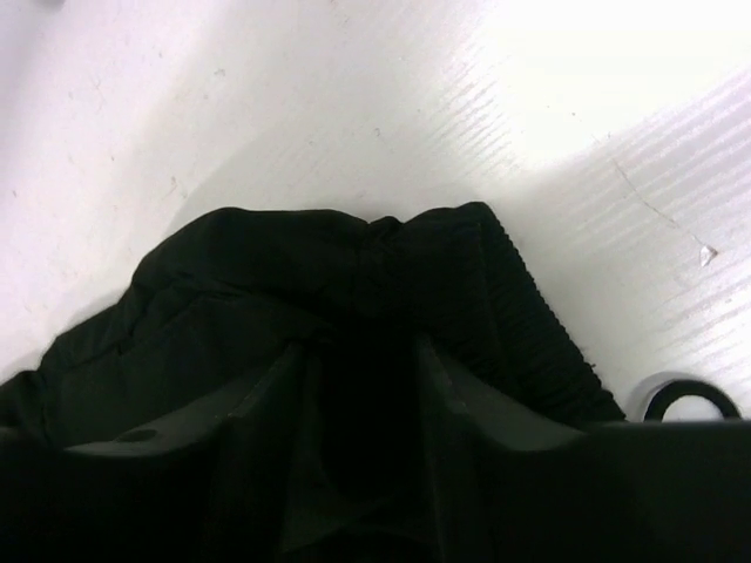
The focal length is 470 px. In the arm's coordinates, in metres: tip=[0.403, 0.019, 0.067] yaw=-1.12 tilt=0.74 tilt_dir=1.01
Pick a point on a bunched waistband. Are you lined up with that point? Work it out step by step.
Bunched waistband: at (528, 329)
Spot straight below the gripper: (379, 331)
Gap right in the image: about 0.047 m
Gap up in the image: about 0.004 m
Image right, in the arm's axes = (cos(yaw), sin(yaw)) = (cos(-1.12), sin(-1.12)) = (0.436, -0.900)
Image up, in the arm's axes = (-sin(yaw), cos(yaw)) = (0.900, 0.436)
Move = gap right * image right + gap up * image up = 0.047 * (0.436, -0.900) + 0.004 * (0.900, 0.436) = (0.024, -0.041) m
Target = tip + move = (0.403, 0.019) + (0.024, -0.041) = (0.427, -0.022) m
Distance to move = sqrt(0.024^2 + (-0.041)^2) = 0.048 m
Lined up (within 0.02 m)? 0.048 >= 0.02, so no
